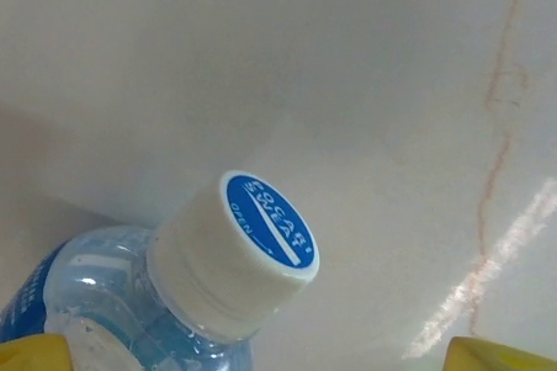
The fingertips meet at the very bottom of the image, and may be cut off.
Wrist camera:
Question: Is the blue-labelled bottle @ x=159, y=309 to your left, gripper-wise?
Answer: yes

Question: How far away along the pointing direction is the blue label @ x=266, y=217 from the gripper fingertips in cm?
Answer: 2 centimeters

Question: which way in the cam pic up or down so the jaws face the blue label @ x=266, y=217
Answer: up

